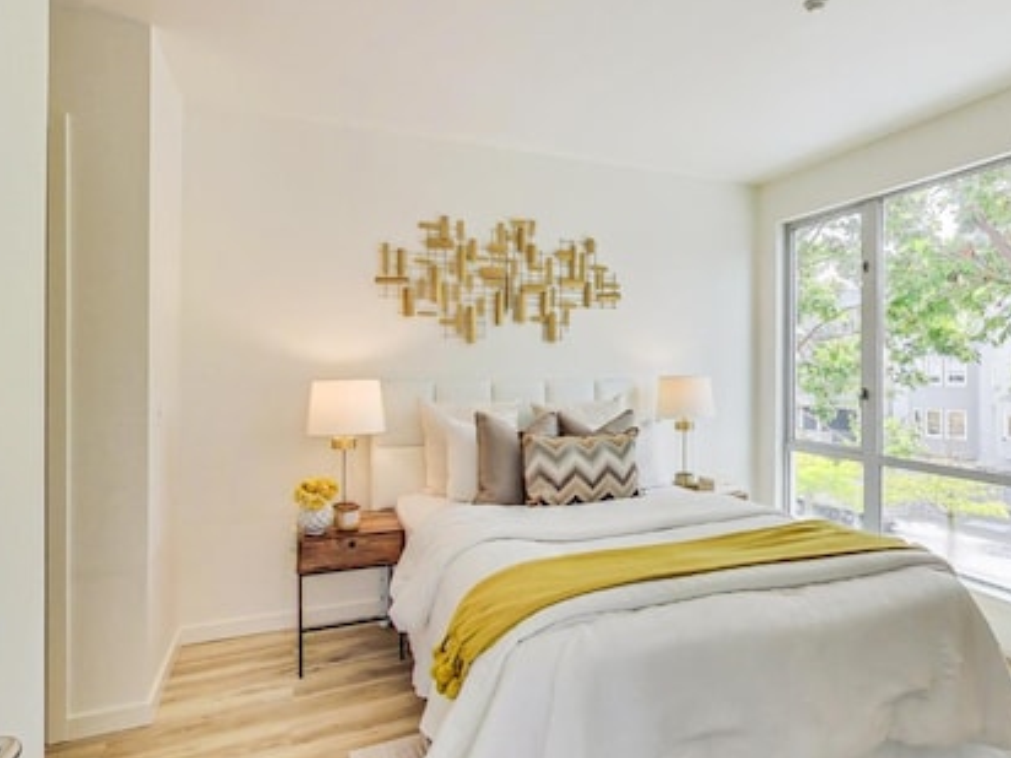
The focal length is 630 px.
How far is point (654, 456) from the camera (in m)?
3.480
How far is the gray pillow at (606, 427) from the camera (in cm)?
327.9
